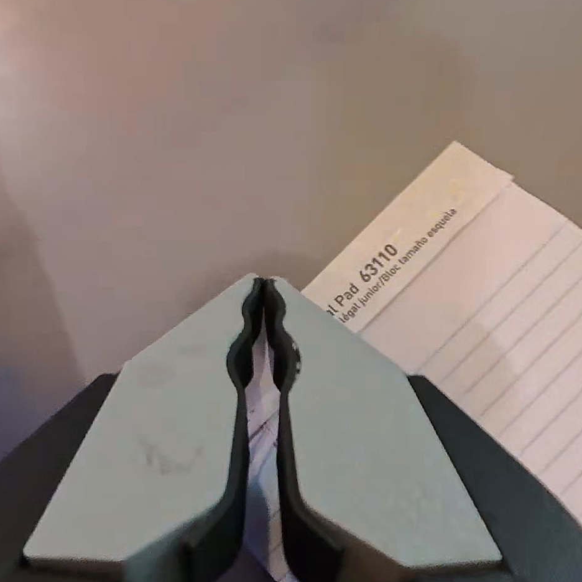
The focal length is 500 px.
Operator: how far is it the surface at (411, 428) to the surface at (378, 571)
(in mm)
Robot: approximately 27 millimetres
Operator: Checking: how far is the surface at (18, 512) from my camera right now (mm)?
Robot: approximately 66 millimetres
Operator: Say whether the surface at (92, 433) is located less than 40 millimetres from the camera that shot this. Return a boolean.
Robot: false
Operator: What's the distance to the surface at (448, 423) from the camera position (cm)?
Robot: approximately 8.6 centimetres
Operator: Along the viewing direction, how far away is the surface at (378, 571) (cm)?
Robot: approximately 6.3 centimetres
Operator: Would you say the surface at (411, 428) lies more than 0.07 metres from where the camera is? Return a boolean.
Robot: true
